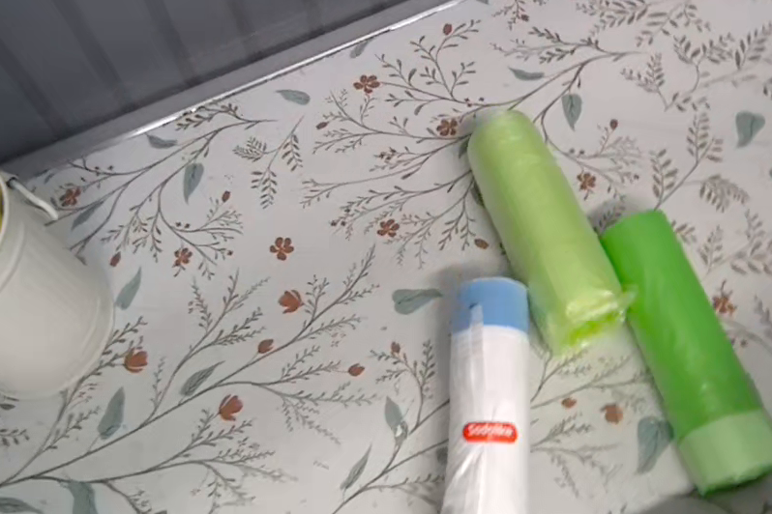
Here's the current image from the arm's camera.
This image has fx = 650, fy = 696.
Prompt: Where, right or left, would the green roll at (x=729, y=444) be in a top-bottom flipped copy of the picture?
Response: right

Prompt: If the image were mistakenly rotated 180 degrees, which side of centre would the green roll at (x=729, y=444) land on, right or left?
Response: left

